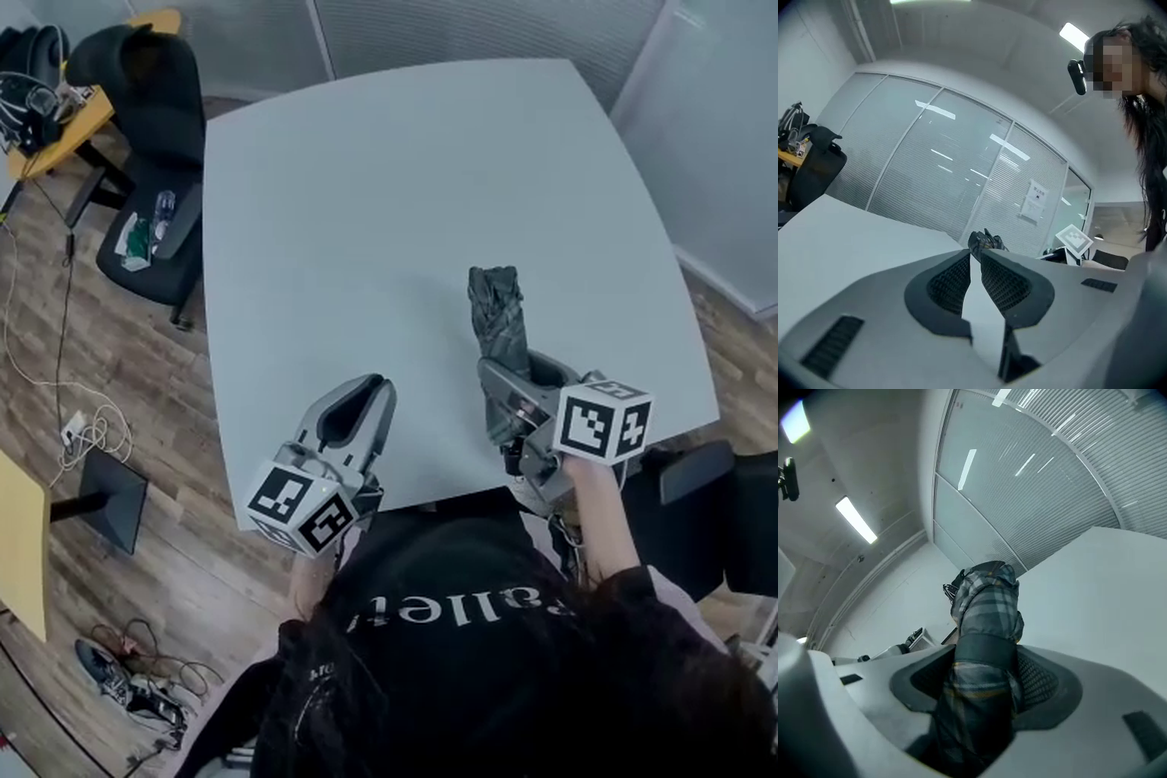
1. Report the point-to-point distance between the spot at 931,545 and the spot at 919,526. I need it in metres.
0.61
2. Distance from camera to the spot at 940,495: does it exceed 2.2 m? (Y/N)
N
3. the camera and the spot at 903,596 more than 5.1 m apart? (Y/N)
N
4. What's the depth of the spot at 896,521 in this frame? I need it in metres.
2.12
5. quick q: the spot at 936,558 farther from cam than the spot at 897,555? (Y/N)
Y
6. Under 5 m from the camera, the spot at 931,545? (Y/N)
Y
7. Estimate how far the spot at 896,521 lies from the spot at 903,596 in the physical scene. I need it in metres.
1.78
